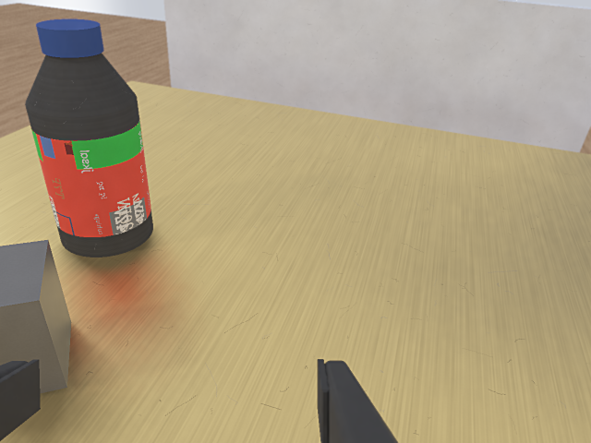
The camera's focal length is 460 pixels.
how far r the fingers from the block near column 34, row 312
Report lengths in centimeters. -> 8.5
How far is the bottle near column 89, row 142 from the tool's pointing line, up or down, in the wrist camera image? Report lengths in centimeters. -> 8.2 up
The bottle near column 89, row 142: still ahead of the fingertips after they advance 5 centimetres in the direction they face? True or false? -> True
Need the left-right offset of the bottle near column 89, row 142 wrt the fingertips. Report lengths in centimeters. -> 7.7 to the left
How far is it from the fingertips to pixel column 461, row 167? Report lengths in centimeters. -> 36.0
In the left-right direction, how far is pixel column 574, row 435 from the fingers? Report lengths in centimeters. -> 15.3 to the right
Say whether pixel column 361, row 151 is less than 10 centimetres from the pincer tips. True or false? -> False
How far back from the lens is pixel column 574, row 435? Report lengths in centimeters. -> 19.9
